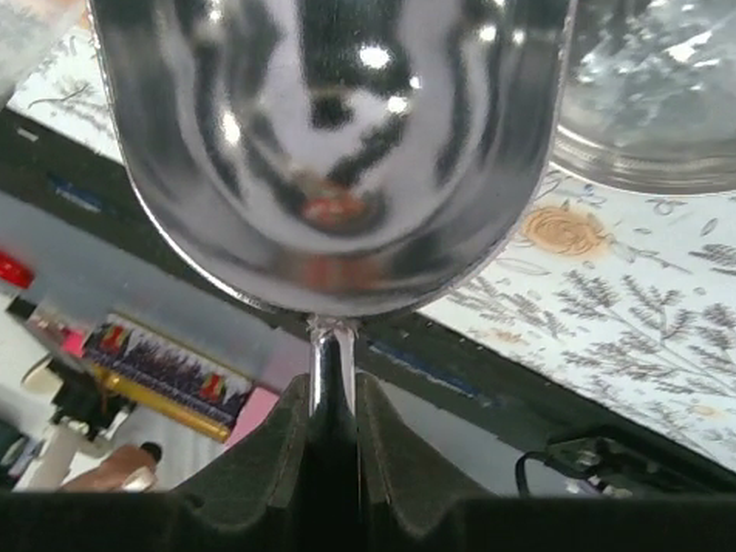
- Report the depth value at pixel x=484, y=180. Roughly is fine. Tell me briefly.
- 106 mm.
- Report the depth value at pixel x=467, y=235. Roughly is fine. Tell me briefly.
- 110 mm.
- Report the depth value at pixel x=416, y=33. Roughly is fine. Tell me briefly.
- 92 mm.
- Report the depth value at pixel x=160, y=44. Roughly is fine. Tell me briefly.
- 92 mm.
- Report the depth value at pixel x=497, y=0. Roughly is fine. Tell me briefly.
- 92 mm.
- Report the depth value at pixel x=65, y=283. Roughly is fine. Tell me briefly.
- 602 mm.
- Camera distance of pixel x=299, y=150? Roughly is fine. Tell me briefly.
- 97 mm, roughly.
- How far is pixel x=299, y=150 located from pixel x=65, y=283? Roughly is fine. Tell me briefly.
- Straight line: 586 mm.
